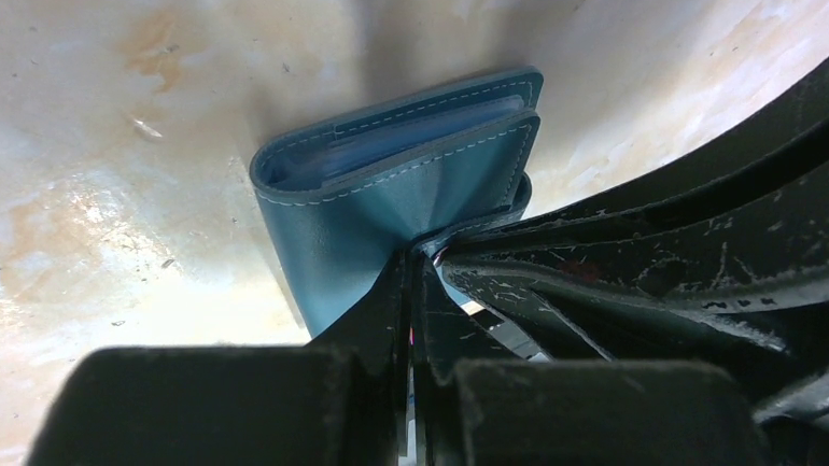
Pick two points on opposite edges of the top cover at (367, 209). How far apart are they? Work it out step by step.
Physical span ~ 7.3 cm
Edges: (274, 245), (531, 148)
Span in pixels = sqrt((531 - 274)**2 + (245 - 148)**2) = 275 px
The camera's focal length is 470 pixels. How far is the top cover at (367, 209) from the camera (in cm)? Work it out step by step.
Depth = focal length * physical span / span in pixels = 470 * 7.3 / 275 = 12.5 cm
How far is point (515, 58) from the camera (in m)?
0.12
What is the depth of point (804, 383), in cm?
6.8
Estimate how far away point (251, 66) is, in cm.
9.1
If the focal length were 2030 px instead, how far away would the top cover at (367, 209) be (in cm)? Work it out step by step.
Depth = focal length * physical span / span in pixels = 2030 * 7.3 / 275 = 53.9 cm
